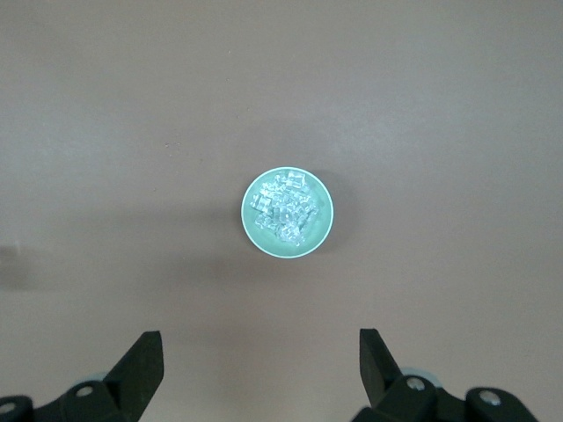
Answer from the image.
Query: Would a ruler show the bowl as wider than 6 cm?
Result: Yes.
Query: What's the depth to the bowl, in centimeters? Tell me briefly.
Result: Estimated at 50.7 cm.
